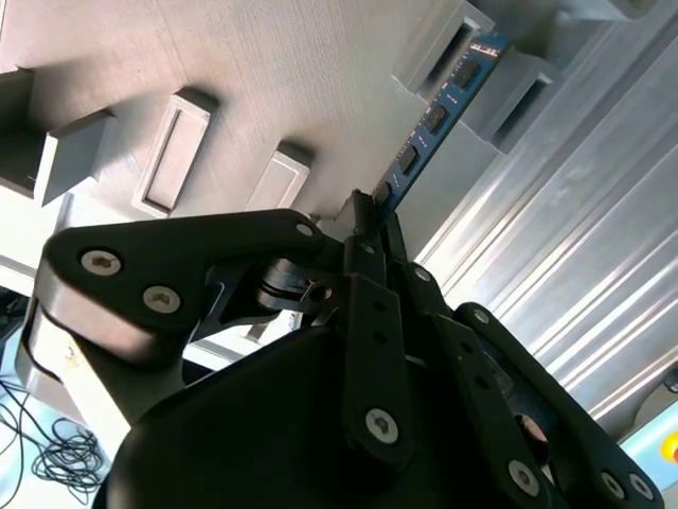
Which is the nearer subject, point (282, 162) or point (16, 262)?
point (282, 162)

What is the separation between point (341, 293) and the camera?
100 mm

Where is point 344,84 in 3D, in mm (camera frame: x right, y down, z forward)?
(3, -71, 178)

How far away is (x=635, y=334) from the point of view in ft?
0.840

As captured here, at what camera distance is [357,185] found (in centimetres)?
20.1

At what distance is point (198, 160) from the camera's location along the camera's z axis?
0.195 metres

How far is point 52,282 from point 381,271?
78 millimetres

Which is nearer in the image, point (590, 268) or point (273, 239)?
point (273, 239)

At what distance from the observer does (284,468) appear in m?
0.060

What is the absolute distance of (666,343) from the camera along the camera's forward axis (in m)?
0.259

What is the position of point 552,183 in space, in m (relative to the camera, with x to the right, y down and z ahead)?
(0.107, -0.033, 0.207)

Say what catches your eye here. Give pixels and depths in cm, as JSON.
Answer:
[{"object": "grey fixture", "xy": [178, 154], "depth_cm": 18.4}]

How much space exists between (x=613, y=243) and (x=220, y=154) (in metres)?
0.209

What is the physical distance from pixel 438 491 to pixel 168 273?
0.204 feet

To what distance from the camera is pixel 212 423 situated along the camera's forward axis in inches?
2.42

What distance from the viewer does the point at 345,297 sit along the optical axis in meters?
0.097

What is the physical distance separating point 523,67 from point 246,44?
11.0 centimetres

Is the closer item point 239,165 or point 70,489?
point 239,165
